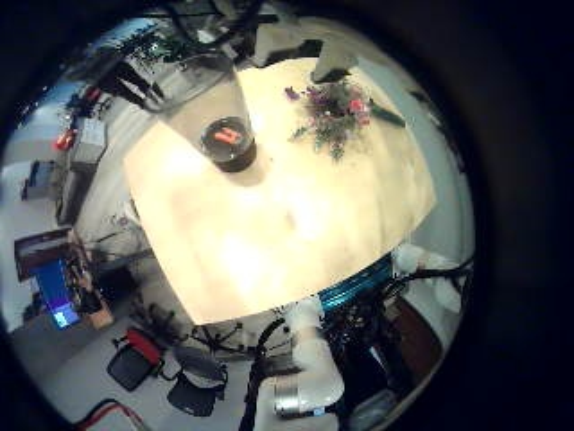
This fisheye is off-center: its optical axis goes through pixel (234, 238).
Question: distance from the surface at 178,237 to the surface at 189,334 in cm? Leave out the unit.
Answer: 168.4

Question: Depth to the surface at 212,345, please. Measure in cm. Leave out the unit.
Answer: 121.6

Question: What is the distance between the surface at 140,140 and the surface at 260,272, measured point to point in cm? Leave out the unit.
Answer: 65.2

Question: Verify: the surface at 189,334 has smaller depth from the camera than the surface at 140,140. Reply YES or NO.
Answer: NO

